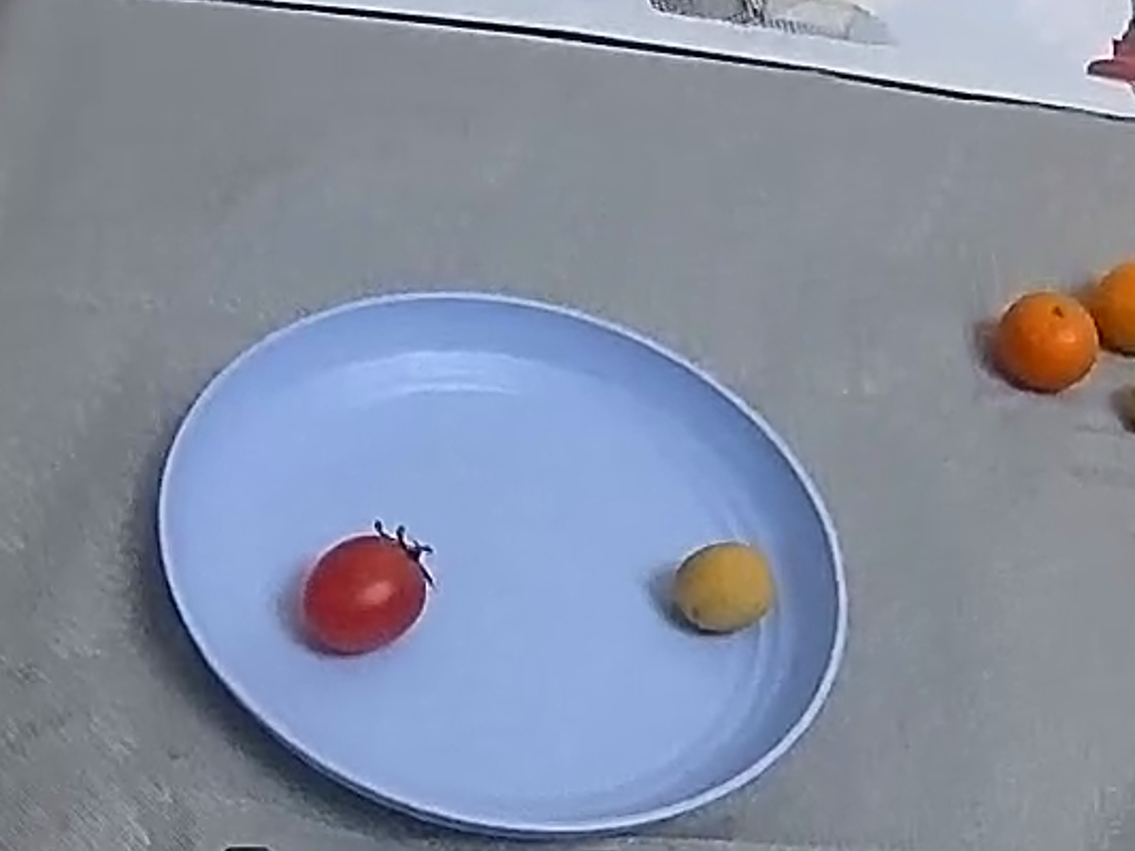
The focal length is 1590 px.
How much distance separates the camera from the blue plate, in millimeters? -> Approximately 485 millimeters.
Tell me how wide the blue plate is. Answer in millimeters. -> I'd put it at 195 millimeters.
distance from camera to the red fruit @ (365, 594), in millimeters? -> The red fruit @ (365, 594) sits about 419 millimeters away.
